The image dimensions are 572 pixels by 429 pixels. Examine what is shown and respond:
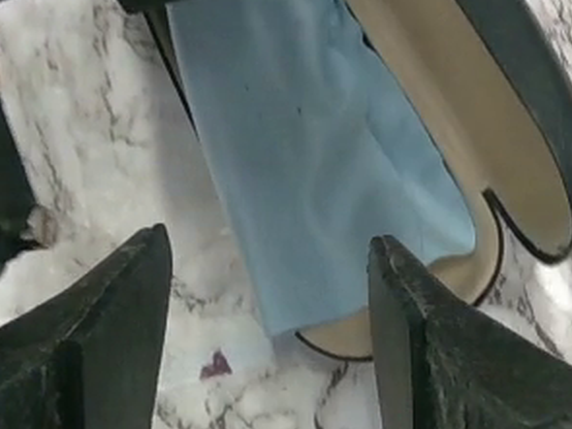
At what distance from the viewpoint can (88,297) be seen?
0.360 feet

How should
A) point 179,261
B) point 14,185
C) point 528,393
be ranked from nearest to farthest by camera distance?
point 528,393 → point 14,185 → point 179,261

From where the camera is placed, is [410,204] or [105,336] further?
[410,204]

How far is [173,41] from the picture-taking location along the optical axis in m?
0.222

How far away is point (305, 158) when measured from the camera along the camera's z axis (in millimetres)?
215

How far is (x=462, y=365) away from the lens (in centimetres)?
8.3

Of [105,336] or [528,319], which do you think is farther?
[528,319]

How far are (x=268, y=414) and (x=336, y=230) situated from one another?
0.181 ft

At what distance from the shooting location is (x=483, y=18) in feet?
0.487

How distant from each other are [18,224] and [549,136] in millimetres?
100

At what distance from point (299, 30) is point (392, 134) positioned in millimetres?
41

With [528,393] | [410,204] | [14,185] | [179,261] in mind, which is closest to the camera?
[528,393]

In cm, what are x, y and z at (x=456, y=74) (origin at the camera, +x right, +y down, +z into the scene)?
(3.8, -3.1, 16.7)

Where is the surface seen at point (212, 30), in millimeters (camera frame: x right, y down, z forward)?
(-21, -54, 218)

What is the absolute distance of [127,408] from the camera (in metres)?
0.117

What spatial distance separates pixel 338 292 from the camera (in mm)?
210

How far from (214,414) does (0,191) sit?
0.457 feet

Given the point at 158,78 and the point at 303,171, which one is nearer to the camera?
the point at 303,171

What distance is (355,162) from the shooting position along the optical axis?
0.697ft

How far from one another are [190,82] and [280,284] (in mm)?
63

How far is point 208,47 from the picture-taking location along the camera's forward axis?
0.715 ft

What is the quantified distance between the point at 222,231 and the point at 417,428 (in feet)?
0.470

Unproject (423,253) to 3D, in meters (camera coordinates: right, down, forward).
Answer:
(0.037, 0.010, 0.207)
